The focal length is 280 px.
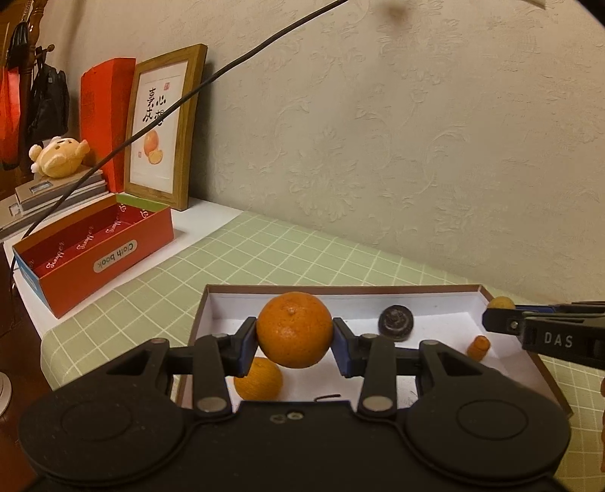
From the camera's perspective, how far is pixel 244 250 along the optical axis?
0.406 meters

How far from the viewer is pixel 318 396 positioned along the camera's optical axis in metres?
0.215

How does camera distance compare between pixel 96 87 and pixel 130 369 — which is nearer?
pixel 130 369

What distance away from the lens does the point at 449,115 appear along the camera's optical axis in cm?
32.8

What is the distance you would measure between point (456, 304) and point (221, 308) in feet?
0.916

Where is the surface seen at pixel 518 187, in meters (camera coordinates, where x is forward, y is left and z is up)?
(0.317, -0.336, 0.105)

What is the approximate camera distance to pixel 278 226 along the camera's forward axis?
47.6cm

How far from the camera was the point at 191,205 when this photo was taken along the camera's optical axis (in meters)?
0.561

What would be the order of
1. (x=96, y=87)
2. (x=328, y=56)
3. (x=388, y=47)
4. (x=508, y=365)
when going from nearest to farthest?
(x=508, y=365) < (x=388, y=47) < (x=328, y=56) < (x=96, y=87)

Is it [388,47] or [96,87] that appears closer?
[388,47]

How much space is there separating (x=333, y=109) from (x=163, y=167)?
0.369 m

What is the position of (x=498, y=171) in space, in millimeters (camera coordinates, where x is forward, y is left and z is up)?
(325, -302, 128)

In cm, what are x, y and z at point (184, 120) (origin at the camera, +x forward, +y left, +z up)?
(46.5, 21.5, 26.4)

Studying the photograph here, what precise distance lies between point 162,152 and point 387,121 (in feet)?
1.479

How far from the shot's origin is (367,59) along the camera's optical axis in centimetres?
34.5

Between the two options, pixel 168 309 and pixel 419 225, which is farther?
pixel 419 225

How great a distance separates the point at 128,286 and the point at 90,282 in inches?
2.17

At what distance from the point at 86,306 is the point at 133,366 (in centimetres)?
28.6

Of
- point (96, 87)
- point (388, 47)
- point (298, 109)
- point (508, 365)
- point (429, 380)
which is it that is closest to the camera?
point (429, 380)

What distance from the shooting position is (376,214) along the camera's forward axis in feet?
1.473

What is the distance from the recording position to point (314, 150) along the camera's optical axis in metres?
0.452

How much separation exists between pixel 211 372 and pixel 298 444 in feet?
0.122

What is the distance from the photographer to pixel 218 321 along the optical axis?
28.4cm
